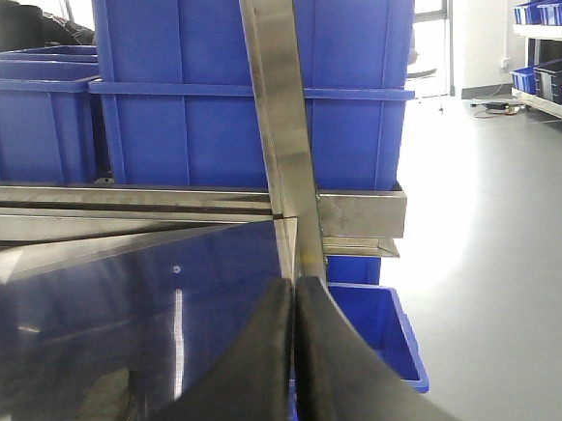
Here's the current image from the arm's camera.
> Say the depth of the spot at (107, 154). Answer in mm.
Maybe 815 millimetres.
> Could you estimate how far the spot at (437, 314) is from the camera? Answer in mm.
It's roughly 1761 millimetres from the lens.
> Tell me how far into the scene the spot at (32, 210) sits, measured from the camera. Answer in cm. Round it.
About 71 centimetres from the camera.
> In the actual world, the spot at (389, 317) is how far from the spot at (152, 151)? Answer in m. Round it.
Around 0.80 metres.
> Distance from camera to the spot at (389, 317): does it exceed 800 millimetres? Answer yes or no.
Yes.
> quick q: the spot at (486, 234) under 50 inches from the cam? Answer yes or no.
No.
